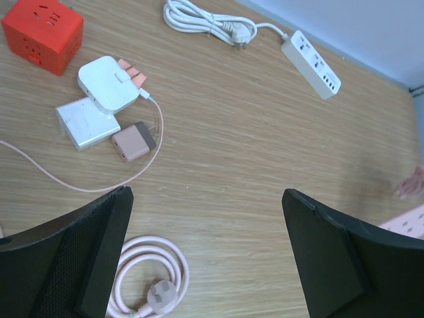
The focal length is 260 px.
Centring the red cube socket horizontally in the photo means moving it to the right.
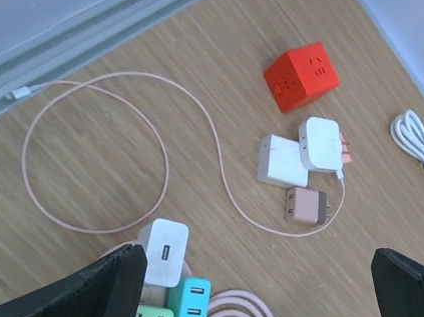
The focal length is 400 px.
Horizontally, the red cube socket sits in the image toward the right.
